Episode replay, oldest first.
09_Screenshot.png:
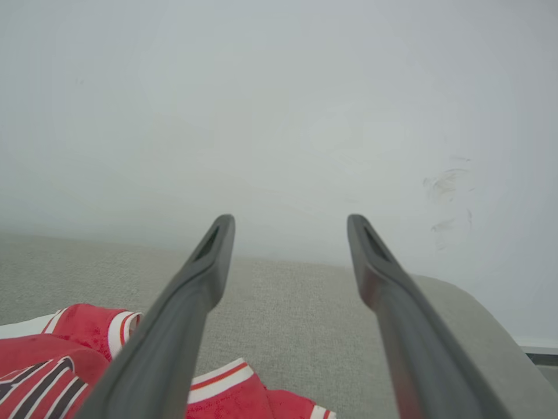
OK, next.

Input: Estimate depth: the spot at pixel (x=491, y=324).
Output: 36.5 cm.
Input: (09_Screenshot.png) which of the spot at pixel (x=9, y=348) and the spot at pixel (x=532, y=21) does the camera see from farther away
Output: The spot at pixel (x=532, y=21).
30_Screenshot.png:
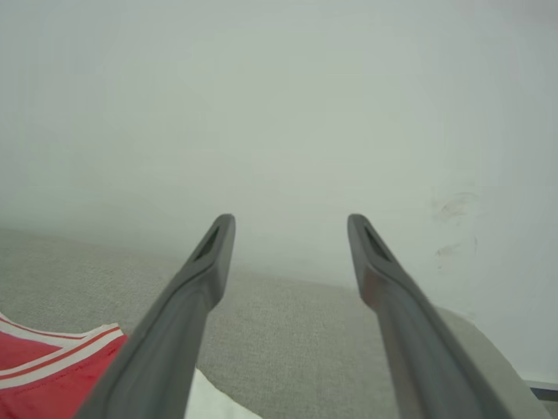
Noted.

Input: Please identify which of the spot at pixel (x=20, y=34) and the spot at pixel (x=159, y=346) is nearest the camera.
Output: The spot at pixel (x=159, y=346).
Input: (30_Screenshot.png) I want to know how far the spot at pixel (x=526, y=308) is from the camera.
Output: 58.9 cm.
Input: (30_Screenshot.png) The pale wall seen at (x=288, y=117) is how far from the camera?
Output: 50.9 cm.
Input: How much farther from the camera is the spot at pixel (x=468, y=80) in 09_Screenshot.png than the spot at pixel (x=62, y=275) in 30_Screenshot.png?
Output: 13.8 cm.
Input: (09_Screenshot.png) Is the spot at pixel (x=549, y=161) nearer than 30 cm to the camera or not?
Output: No.
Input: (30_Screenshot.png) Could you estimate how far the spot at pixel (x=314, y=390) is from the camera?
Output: 25.8 cm.
